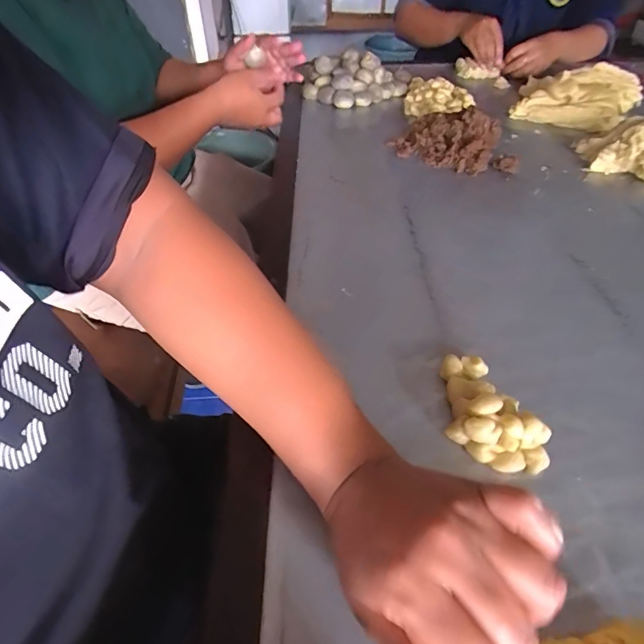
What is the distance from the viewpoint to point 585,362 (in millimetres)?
370

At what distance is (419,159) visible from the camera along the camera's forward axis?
0.693 m

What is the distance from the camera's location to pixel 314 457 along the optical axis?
26.8 cm

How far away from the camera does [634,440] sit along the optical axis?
0.325m

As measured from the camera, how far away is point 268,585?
0.259 meters

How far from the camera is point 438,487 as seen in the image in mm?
231

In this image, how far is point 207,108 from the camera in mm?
639

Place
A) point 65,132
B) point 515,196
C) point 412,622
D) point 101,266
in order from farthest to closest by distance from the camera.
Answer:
point 515,196 → point 101,266 → point 65,132 → point 412,622

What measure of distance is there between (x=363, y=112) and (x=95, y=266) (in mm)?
765

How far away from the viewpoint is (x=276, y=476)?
302 millimetres

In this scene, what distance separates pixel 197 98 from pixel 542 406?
2.017 feet

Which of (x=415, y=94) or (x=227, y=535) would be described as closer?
(x=227, y=535)

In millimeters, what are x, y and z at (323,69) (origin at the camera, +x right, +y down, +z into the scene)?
(2, -525, 873)

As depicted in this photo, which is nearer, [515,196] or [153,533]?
[153,533]

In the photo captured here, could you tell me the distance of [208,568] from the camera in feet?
1.177

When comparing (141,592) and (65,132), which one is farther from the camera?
(141,592)

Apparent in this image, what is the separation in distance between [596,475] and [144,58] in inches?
33.60

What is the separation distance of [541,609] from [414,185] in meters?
0.586

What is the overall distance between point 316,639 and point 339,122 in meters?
0.870

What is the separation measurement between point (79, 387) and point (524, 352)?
356 mm

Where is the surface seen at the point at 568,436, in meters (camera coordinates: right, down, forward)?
(0.192, 0.089, 0.327)

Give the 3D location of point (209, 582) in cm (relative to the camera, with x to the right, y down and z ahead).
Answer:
(-9.5, 22.0, 35.3)

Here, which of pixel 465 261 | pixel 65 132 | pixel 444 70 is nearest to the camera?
pixel 65 132
